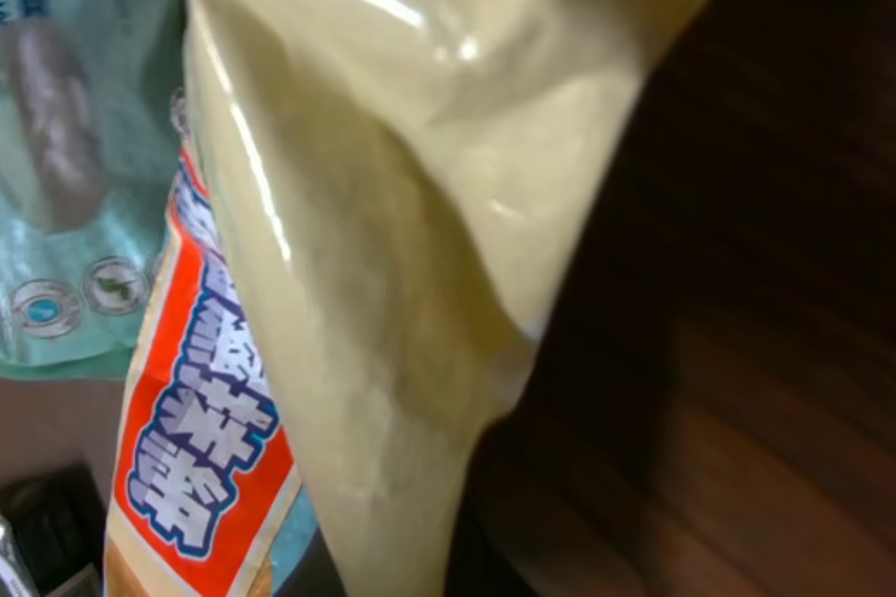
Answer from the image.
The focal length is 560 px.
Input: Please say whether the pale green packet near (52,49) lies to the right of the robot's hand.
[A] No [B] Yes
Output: [A] No
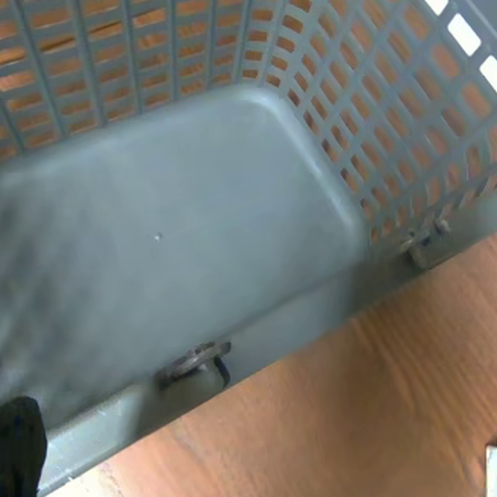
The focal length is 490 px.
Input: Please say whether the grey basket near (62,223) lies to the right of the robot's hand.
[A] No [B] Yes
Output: [A] No
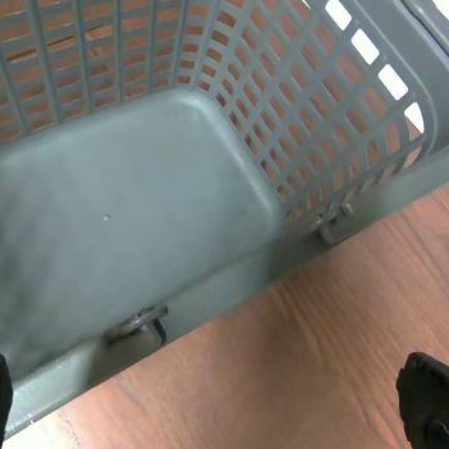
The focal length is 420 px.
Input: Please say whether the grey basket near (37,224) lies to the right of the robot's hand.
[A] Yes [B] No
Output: [B] No
